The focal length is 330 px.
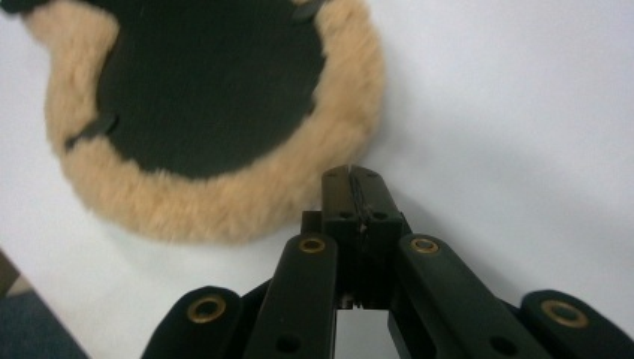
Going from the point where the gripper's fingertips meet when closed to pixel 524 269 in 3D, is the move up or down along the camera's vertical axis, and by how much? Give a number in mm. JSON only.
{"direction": "down", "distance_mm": 26}

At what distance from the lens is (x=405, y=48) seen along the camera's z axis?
5.86 inches

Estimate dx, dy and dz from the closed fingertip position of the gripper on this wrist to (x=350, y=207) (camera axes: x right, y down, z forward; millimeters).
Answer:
(-1, 0, -34)

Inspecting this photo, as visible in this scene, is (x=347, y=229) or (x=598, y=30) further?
(x=598, y=30)

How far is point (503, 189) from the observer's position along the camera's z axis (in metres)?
0.125

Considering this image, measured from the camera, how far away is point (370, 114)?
106 millimetres

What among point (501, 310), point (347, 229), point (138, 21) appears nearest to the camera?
point (501, 310)

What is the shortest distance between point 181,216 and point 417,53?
12.1 centimetres

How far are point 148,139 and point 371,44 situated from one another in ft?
0.293

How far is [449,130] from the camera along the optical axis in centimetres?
13.5

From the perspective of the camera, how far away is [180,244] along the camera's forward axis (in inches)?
5.04

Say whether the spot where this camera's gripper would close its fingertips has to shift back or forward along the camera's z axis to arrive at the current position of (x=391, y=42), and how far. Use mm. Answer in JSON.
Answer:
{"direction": "forward", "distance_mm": 38}

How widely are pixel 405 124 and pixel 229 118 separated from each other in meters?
0.072

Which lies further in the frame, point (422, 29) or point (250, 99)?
point (422, 29)

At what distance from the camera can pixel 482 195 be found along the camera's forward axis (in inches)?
4.93

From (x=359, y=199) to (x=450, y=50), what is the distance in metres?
0.103

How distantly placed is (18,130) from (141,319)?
11.1 cm

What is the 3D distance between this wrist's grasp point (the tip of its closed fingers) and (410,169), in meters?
0.036

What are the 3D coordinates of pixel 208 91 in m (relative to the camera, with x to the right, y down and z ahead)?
(-0.042, -0.034, 0.126)

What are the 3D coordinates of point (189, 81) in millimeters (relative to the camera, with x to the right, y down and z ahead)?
(-51, -39, 130)

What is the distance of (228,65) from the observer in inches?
5.15

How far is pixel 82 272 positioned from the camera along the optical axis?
129mm

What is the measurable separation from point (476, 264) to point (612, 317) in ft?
0.148

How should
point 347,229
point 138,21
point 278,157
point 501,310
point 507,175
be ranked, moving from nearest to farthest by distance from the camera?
point 501,310 → point 347,229 → point 278,157 → point 507,175 → point 138,21

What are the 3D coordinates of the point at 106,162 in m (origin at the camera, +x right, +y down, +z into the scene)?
(-0.073, -0.006, 0.112)

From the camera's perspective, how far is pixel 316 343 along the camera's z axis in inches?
1.85

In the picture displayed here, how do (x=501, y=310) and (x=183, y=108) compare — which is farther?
(x=183, y=108)
